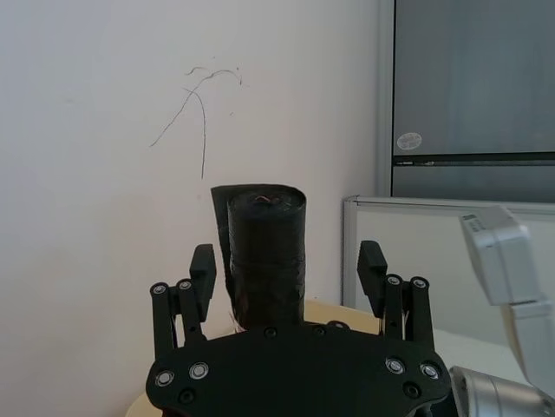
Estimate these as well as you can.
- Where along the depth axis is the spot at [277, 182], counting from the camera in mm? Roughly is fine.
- Roughly 565 mm
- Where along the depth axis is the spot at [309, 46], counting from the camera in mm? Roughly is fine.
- Roughly 593 mm
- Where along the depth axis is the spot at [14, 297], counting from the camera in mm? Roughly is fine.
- Roughly 271 mm
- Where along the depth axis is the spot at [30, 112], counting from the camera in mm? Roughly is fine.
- Roughly 262 mm
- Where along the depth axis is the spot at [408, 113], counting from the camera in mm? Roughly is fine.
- Roughly 946 mm
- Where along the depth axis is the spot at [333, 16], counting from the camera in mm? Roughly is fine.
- Roughly 661 mm
